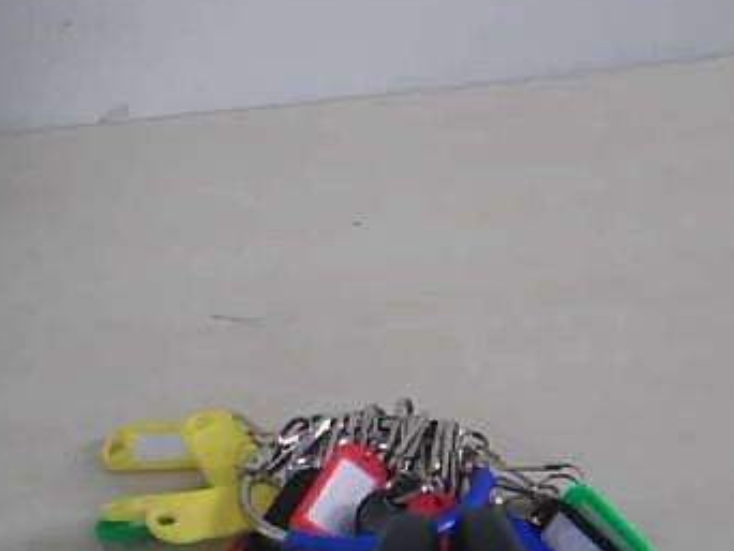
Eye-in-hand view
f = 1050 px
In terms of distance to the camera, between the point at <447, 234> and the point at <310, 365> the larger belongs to the point at <447, 234>.
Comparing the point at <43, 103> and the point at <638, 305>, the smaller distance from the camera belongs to the point at <638, 305>.
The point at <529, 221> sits 52.2 cm from the camera.
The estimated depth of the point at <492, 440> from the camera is 39.4 cm.
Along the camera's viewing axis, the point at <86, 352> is 48.9 cm out.
